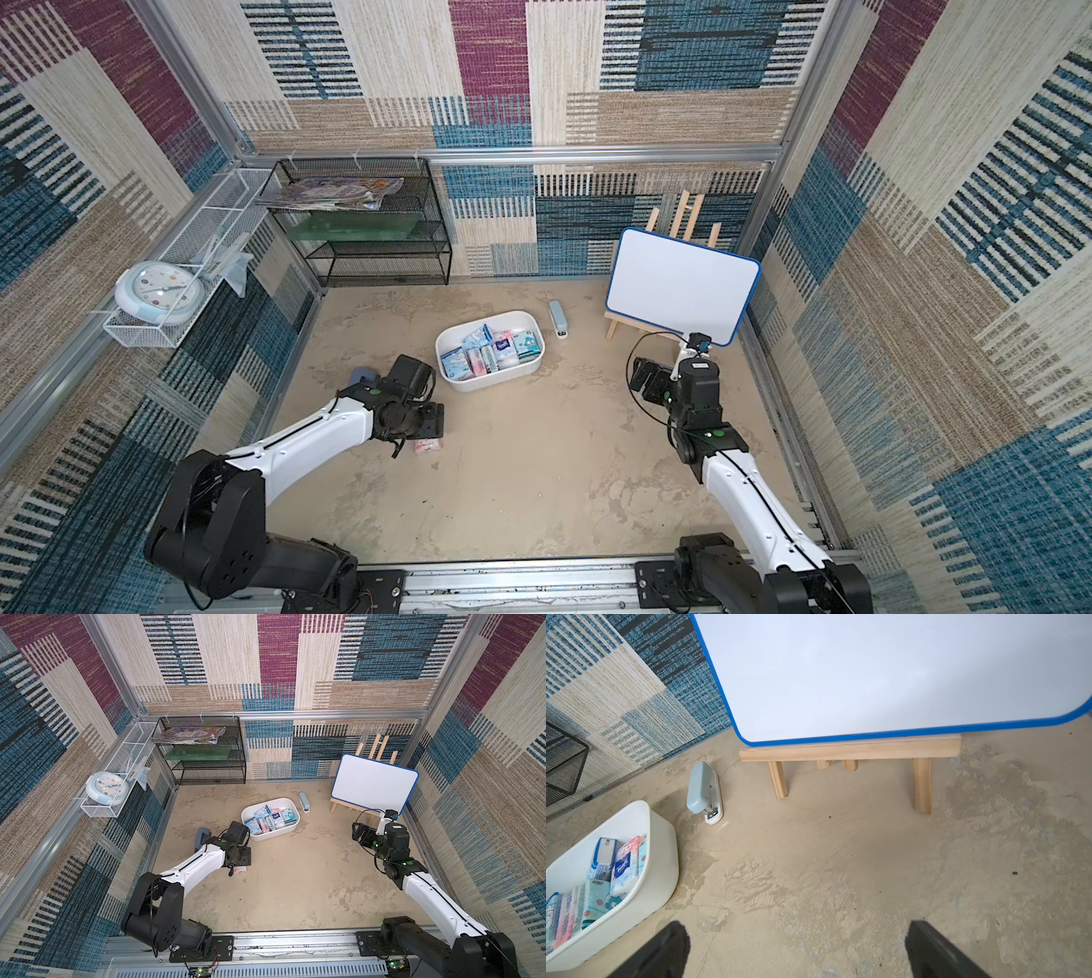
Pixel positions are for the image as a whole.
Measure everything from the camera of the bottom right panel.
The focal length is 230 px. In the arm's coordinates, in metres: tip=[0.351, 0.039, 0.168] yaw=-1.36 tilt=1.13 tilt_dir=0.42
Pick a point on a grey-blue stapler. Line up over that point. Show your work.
Grey-blue stapler: at (703, 791)
Where the gripper would land: (865, 963)
Offset right in the image ≈ -0.198 m
Offset up in the image ≈ 0.203 m
Image right, in the arm's axes = (cos(yaw), sin(yaw)) = (cos(-1.36), sin(-1.36)) = (0.209, -0.978)
Image up, in the arm's axes = (-sin(yaw), cos(yaw)) = (0.978, 0.209)
Move = offset right × image right + offset up × image up = -0.198 × (0.209, -0.978) + 0.203 × (0.978, 0.209) = (0.157, 0.236) m
New position = tip + move = (0.351, 0.039) + (0.157, 0.236) = (0.508, 0.275) m
Length of the move = √(0.157² + 0.236²) = 0.283 m
Lined up before moving (within 0.02 m)? 0.283 ≥ 0.02, so no
